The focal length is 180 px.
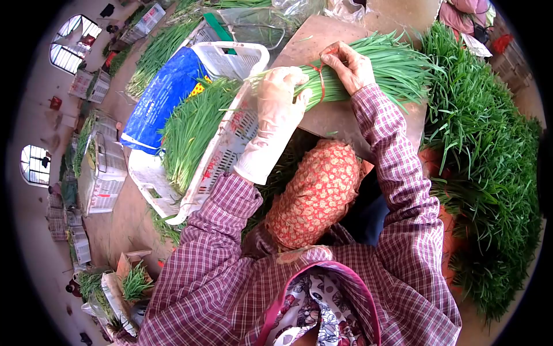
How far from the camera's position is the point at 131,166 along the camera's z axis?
58.8 cm

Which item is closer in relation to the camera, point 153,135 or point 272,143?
point 272,143

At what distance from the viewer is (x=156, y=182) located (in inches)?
25.13

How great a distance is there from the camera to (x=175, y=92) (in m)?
0.66

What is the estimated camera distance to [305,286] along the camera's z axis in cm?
22.1

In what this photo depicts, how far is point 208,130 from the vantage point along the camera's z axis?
0.66m

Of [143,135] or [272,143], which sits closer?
[272,143]

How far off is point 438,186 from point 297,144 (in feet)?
2.16

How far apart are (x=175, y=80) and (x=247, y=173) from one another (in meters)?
0.69

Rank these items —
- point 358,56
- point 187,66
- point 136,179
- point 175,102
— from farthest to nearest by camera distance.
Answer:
point 175,102 → point 187,66 → point 136,179 → point 358,56

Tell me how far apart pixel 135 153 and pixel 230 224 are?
26.54 inches

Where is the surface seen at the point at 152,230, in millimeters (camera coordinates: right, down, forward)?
(-883, 387, 932)

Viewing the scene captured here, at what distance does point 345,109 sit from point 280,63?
8.65 inches

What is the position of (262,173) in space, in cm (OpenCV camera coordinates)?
(-3.2, -0.1, 29.7)

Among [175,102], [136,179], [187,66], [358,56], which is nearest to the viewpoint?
[358,56]

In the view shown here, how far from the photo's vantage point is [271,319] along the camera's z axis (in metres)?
0.12

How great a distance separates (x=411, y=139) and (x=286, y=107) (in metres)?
0.33

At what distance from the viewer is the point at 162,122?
668mm

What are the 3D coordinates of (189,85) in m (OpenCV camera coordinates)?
(-0.452, -0.434, 0.708)

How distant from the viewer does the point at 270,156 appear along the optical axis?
29.1 centimetres

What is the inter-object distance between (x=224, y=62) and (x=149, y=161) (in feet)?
1.93

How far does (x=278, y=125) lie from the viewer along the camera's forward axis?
0.875ft

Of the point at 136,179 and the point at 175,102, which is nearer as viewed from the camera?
the point at 136,179
